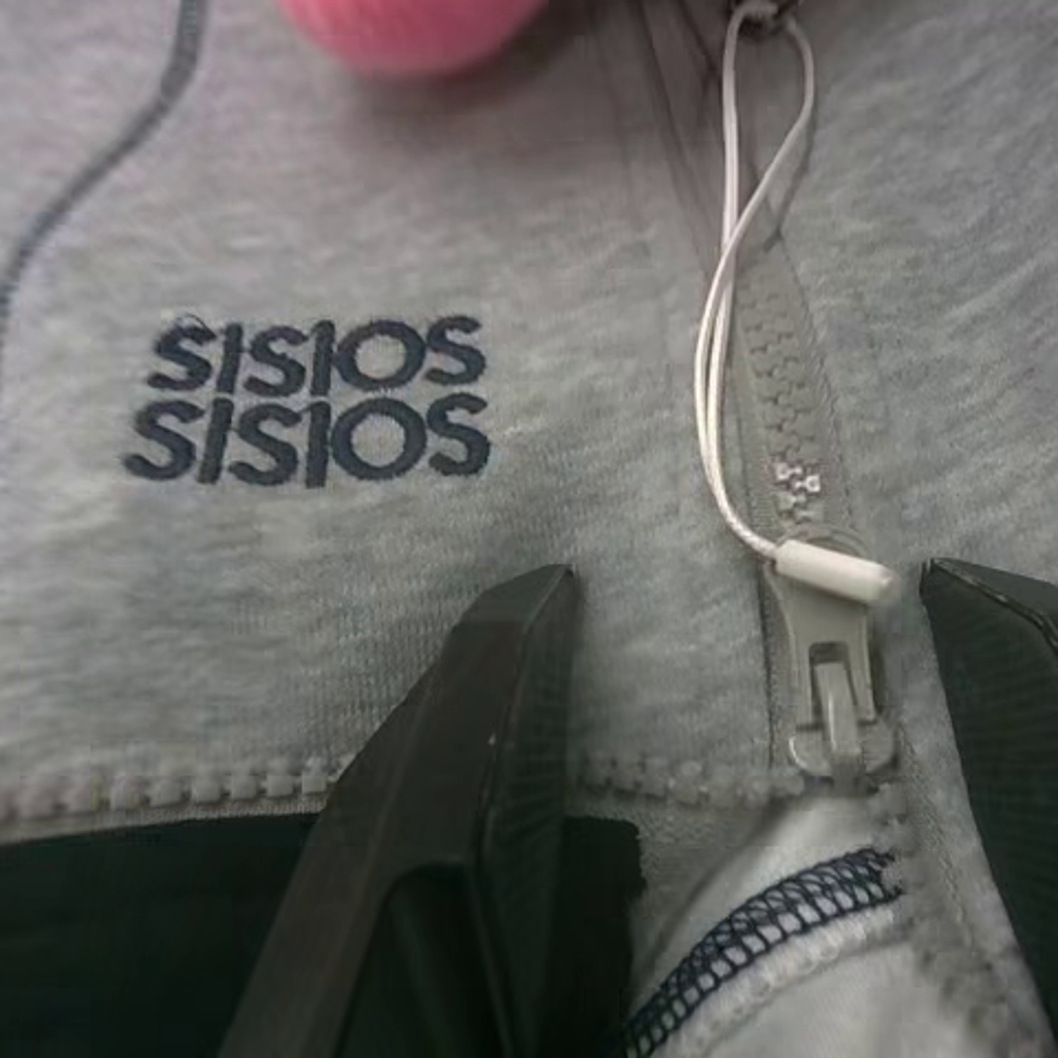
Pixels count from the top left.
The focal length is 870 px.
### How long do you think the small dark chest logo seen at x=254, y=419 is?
~1.7 inches

